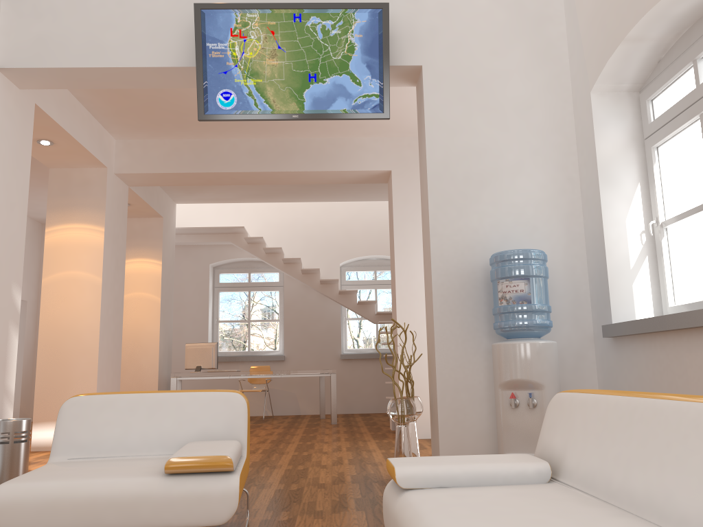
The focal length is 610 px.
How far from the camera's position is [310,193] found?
9223 mm

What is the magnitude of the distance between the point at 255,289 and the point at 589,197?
7585 millimetres

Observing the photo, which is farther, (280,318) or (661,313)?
(280,318)

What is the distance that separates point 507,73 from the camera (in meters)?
4.59

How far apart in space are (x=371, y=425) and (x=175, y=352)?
4.04 meters

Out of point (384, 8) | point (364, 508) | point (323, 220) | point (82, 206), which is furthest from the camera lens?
point (323, 220)

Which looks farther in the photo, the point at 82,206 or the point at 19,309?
the point at 82,206

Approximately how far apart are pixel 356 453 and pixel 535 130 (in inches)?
124

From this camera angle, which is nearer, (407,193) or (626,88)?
(626,88)

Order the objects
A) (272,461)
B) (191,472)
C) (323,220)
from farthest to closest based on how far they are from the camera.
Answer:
(323,220), (272,461), (191,472)

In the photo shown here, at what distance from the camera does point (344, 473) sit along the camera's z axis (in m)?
4.47

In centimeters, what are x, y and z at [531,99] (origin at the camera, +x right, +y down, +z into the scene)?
(134, -123, 456)

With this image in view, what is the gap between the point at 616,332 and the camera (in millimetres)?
3784

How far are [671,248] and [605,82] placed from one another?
47.5 inches

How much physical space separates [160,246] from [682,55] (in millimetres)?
7059

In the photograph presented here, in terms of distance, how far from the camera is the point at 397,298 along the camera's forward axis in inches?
265

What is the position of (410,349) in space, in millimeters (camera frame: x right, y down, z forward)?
(648, 941, 6649)

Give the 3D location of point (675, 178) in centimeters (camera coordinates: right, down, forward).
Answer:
(221, -58, 416)

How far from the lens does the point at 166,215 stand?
29.7 ft

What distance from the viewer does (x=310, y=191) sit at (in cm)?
912

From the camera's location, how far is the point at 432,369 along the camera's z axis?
432 centimetres

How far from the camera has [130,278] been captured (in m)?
8.72

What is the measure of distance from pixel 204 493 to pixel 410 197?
503cm
